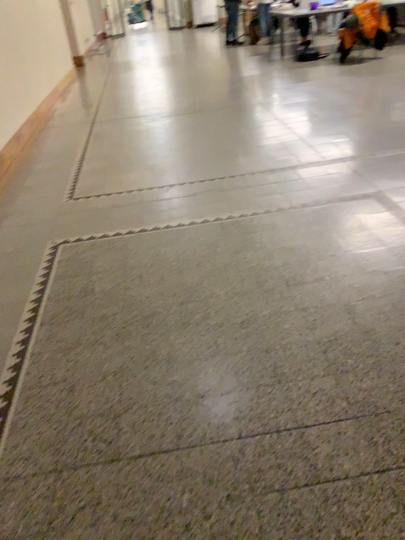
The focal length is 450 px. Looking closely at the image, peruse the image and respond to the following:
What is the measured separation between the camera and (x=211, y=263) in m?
2.44

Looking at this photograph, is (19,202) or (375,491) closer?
(375,491)

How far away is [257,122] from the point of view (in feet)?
15.6

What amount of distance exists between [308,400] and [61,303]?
4.30ft

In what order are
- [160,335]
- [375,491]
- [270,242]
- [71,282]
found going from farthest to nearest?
[270,242] → [71,282] → [160,335] → [375,491]

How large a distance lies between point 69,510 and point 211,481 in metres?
0.43

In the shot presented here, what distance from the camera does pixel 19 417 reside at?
5.43 ft

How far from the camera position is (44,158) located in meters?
4.43

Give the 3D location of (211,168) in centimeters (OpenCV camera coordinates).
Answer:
(8, -80, 372)

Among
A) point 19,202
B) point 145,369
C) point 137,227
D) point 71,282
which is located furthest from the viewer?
point 19,202

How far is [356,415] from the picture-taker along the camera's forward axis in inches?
59.6

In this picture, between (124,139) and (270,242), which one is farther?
(124,139)

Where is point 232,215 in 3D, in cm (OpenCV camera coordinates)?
(20, -32, 294)

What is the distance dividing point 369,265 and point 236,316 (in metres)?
0.76

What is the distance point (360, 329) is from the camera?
188 centimetres

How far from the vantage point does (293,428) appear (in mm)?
1497

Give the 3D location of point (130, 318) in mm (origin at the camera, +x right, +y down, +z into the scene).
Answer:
(-333, 256, 2102)

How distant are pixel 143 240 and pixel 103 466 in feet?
5.03

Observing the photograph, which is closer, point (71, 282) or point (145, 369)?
point (145, 369)

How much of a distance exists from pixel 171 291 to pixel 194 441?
902 millimetres

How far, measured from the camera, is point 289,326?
1.94 m

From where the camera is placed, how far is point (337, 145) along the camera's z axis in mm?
3896

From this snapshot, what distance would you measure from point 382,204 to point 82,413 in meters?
2.20
